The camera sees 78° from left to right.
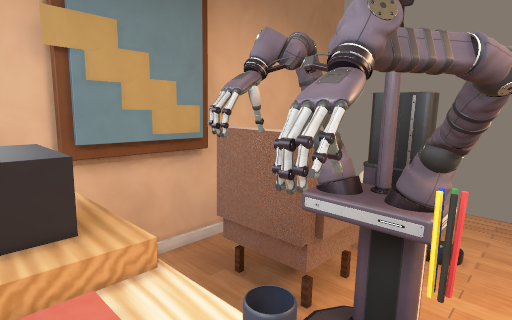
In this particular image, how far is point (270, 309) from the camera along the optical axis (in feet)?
1.857

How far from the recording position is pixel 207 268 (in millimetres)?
2393

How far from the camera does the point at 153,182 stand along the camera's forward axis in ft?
8.309

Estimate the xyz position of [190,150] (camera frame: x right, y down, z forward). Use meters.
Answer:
(-0.572, -0.083, 2.755)

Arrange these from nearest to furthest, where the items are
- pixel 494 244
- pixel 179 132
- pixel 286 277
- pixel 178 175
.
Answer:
1. pixel 286 277
2. pixel 179 132
3. pixel 178 175
4. pixel 494 244

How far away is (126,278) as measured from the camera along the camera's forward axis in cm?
81.5

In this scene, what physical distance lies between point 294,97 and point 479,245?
2371 mm

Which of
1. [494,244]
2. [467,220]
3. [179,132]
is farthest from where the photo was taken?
[467,220]

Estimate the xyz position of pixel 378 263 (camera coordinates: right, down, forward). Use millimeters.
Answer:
(507, 428, 1305)

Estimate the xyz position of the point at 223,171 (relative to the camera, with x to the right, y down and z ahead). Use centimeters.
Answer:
(-21.8, 7.7, 211.3)

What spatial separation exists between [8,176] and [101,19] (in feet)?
5.314

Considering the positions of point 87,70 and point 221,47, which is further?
point 221,47

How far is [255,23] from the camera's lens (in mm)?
3132

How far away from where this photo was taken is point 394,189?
3.300 ft

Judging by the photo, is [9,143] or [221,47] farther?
[221,47]

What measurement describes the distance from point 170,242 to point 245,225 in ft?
3.186

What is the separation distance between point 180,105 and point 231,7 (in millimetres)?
1108

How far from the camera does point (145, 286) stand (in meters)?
0.785

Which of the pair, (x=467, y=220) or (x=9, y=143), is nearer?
(x=9, y=143)

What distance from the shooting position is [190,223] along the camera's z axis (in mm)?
2854

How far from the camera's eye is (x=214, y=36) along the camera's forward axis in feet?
9.152

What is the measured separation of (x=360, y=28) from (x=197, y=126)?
7.521 ft

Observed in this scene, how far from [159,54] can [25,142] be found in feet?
3.411
